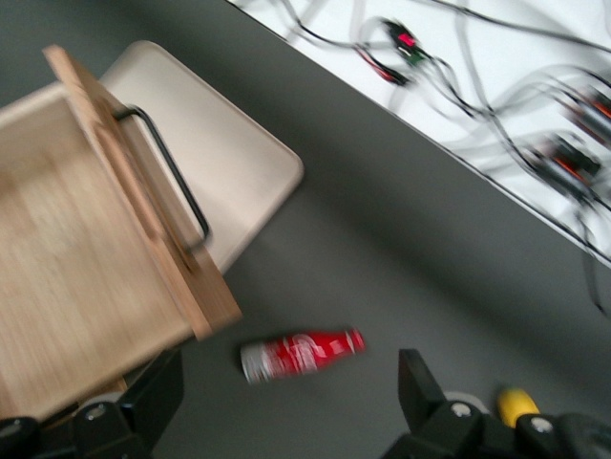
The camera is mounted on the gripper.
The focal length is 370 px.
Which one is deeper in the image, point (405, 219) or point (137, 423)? Point (405, 219)
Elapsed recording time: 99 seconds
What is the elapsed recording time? 99 seconds.
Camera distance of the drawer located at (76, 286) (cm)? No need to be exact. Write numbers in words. Thirty-eight centimetres
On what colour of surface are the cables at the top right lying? On a white surface.
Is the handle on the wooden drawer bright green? No, the handle on the wooden drawer is black.
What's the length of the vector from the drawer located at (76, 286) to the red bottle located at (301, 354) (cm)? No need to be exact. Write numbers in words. Thirty-four centimetres
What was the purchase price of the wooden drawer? The photo does not show what the wooden drawer cost.
